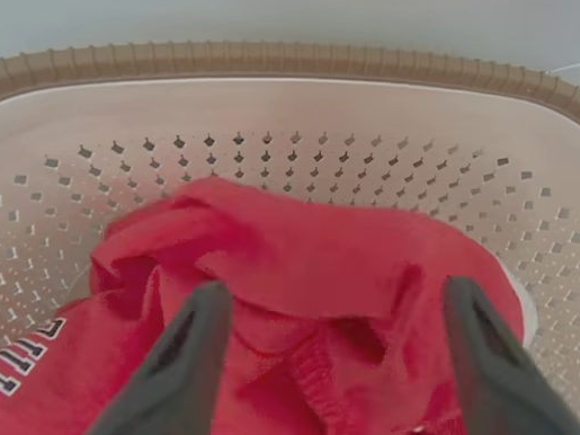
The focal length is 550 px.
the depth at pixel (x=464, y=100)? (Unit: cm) ~21.9 cm
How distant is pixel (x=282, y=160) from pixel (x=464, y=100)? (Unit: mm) ~86 mm
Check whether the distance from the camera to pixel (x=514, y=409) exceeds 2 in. yep
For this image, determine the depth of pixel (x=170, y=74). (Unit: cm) ~21.1 cm
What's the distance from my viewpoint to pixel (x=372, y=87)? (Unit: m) ~0.221 m
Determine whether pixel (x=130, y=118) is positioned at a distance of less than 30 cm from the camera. yep
